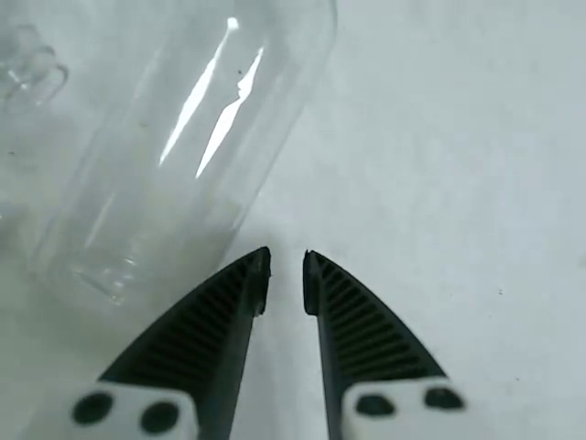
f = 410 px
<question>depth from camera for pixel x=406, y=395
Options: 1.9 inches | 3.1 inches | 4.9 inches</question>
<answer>3.1 inches</answer>
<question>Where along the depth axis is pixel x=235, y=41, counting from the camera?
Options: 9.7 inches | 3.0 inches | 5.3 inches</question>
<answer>5.3 inches</answer>
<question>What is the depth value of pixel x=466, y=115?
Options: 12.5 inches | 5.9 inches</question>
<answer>5.9 inches</answer>
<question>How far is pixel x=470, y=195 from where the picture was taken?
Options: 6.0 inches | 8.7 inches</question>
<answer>6.0 inches</answer>
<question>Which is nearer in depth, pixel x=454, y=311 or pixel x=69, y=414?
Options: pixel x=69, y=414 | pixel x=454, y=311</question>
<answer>pixel x=69, y=414</answer>
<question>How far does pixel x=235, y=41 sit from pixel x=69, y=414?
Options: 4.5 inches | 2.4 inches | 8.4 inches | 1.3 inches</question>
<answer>4.5 inches</answer>
